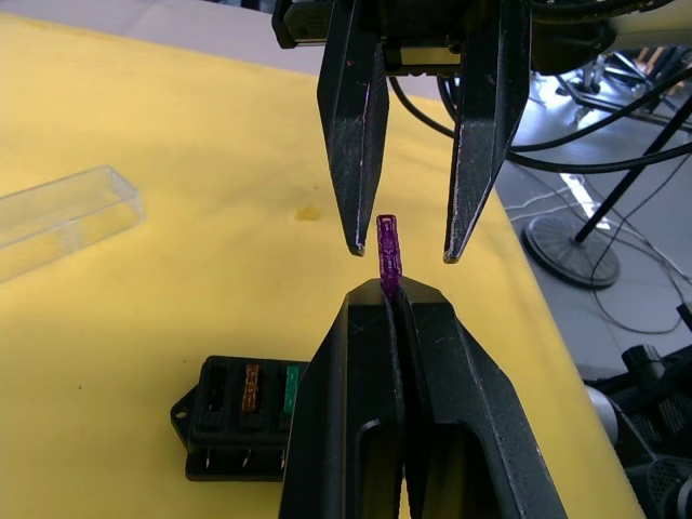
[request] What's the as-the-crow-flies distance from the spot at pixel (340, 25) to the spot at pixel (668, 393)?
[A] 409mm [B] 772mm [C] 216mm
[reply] B
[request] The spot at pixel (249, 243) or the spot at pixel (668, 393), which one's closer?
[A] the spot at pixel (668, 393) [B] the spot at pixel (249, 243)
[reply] B
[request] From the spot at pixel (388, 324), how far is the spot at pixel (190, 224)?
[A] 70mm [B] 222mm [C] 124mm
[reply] B
